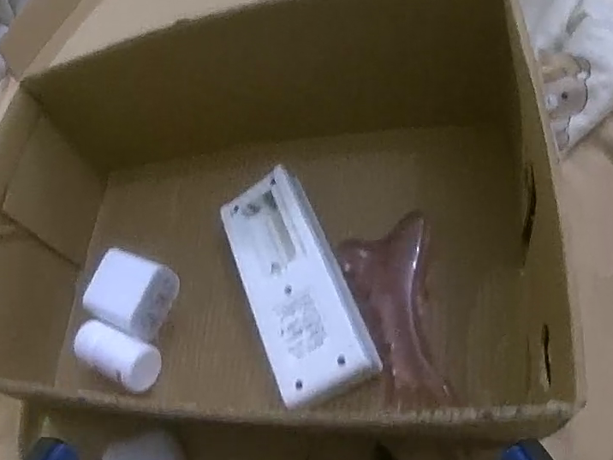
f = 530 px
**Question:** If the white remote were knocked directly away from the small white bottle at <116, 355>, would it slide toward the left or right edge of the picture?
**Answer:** right

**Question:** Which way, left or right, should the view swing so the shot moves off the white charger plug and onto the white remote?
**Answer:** right

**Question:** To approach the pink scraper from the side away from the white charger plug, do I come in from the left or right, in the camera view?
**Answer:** right

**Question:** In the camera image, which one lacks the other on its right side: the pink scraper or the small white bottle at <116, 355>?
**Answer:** the pink scraper

